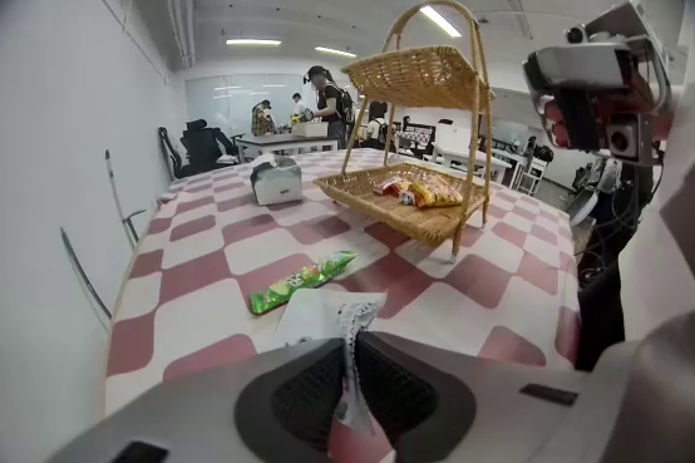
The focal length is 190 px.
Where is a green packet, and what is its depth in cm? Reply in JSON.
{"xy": [300, 282], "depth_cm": 16.6}
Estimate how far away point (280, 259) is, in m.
0.216
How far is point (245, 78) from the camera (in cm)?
345.9
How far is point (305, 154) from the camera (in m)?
0.813
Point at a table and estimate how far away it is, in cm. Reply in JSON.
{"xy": [195, 266], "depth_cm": 19.5}
